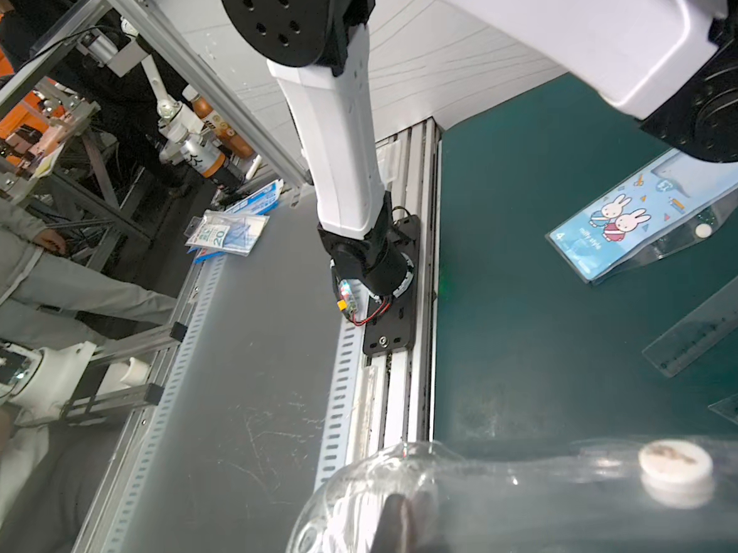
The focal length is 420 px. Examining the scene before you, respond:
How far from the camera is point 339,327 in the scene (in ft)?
1.944

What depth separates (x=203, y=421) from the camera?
649 mm

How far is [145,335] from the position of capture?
870mm

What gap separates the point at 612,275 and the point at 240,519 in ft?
1.614

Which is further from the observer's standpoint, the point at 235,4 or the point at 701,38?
the point at 235,4

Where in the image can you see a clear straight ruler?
(736, 304)

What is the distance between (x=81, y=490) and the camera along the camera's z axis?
754 mm

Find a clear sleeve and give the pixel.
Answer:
[625, 219]

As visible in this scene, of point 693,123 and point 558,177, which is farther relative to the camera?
point 558,177

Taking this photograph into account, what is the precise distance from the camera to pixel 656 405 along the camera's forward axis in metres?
0.333

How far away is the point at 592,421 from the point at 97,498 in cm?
73.1

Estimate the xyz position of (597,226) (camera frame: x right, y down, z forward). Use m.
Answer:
(0.252, -0.051, 0.448)

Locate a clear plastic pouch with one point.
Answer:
(730, 493)

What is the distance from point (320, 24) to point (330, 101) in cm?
5.9

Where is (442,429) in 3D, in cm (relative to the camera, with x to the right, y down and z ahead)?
(7.8, 14.7, 43.1)

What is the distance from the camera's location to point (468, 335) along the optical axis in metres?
0.472

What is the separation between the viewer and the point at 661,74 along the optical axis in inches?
7.23

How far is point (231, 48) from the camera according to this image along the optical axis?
66.9cm

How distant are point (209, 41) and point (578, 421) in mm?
693

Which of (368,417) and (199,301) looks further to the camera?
(199,301)
